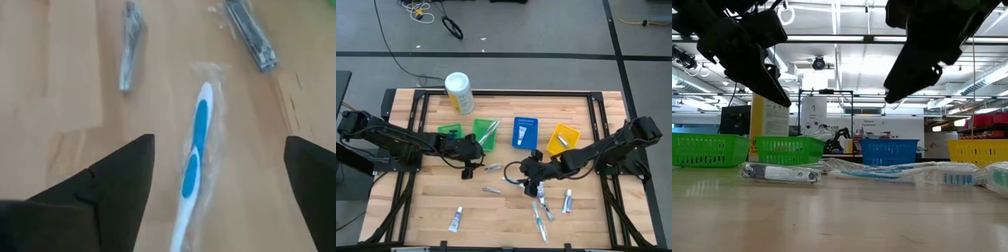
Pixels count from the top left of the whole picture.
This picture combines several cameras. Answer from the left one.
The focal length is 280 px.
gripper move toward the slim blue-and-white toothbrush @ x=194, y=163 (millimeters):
left by 14, down by 58 and forward by 74
